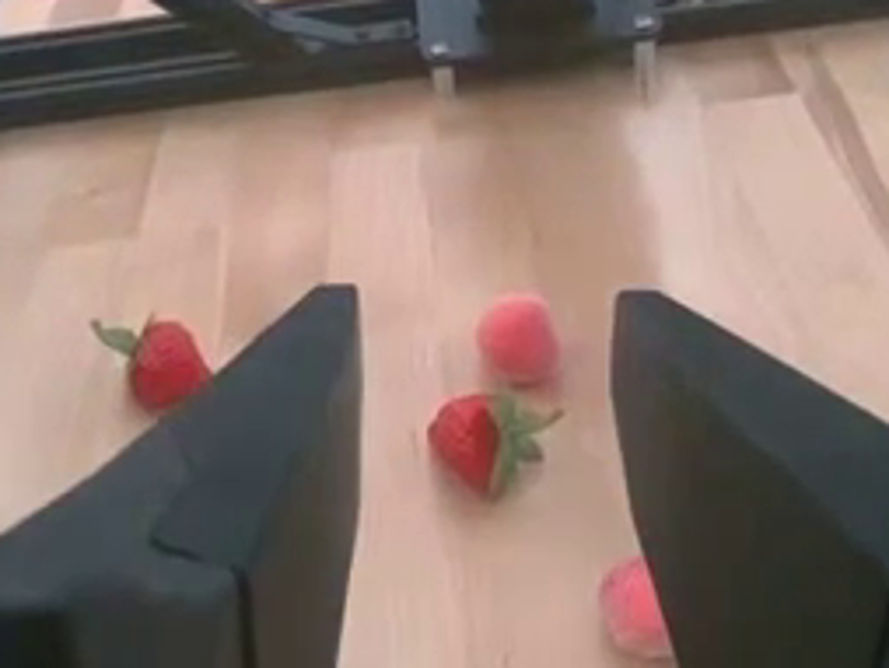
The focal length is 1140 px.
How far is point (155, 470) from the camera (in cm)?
7.0
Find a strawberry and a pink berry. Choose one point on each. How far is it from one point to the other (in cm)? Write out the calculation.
Strawberry: at (488, 428), depth: about 39.6 cm
Pink berry: at (516, 340), depth: about 43.5 cm
Gap in the image plane: about 2.9 cm
Depth gap = 43.5 - 39.6 = 3.9 cm
Total distance = sqrt(gap in the image plane^2 + depth gap^2) = sqrt(2.9^2 + 3.9^2) = 4.9 cm
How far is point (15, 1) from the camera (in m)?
0.765
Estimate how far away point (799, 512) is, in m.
0.069
